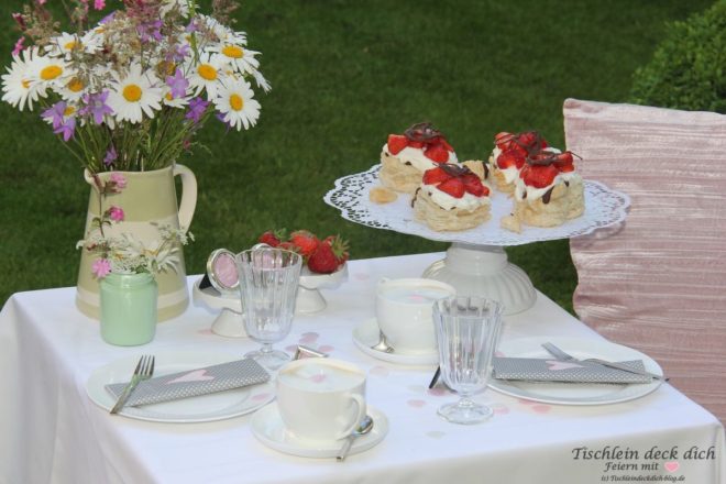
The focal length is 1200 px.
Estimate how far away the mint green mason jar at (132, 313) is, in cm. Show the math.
Endpoints: (128, 273), (128, 346)
True size ≈ 15.0 cm
Size in the image = 346 - 273 = 73 px
Distance = focal length × true size / size in the image = 1200 × 15.0 / 73 = 246.6 cm
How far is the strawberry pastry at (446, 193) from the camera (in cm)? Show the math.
Endpoints: (411, 200), (491, 200)
True size ≈ 18.1 cm
Size in the image = 491 - 411 = 80 px
Distance = focal length × true size / size in the image = 1200 × 18.1 / 80 = 271.5 cm
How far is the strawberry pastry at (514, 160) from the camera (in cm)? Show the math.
Endpoints: (537, 132), (493, 186)
True size ≈ 17.2 cm
Size in the image = √((537 - 493)² + (186 - 132)²) = 70 px
Distance = focal length × true size / size in the image = 1200 × 17.2 / 70 = 294.9 cm
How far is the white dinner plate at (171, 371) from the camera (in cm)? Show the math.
Endpoints: (85, 386), (273, 386)
True size ≈ 34.4 cm
Size in the image = 273 - 85 = 188 px
Distance = focal length × true size / size in the image = 1200 × 34.4 / 188 = 219.6 cm
